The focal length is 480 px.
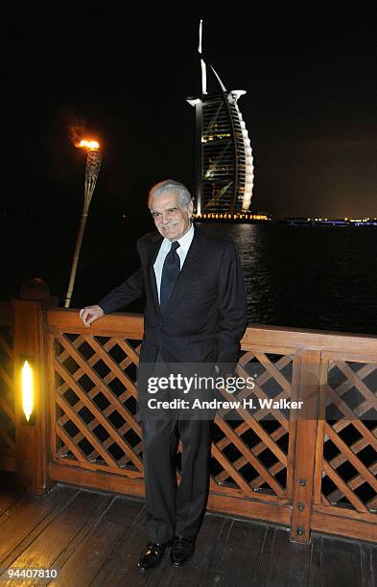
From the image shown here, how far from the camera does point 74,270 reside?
12.0 metres

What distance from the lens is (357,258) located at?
56844 millimetres

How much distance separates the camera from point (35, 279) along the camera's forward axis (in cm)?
302

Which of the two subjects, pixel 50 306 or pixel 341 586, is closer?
pixel 341 586

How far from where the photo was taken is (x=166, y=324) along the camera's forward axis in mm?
2322

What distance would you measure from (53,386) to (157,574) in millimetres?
1279

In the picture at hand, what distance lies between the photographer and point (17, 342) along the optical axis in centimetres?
299

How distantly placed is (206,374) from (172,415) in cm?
28

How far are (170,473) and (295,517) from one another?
79 cm

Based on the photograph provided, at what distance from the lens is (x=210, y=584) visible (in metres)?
2.36

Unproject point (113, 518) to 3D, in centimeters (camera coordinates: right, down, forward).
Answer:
(-44, 133, 285)

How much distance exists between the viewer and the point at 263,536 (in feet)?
8.89

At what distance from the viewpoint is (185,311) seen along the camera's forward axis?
2.29 m

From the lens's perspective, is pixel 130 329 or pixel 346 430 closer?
pixel 130 329

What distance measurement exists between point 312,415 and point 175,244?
3.93 feet

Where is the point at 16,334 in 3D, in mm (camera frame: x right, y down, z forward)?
(-1061, 252, 2979)

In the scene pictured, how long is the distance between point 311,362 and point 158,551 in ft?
4.14

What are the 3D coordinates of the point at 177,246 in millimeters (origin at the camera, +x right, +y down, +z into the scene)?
(-51, -230, 2338)

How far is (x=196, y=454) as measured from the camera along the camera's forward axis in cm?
246

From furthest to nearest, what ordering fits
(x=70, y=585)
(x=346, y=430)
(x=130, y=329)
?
1. (x=346, y=430)
2. (x=130, y=329)
3. (x=70, y=585)

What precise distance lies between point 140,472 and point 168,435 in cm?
72

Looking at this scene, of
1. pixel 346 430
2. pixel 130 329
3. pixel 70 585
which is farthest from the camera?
pixel 346 430
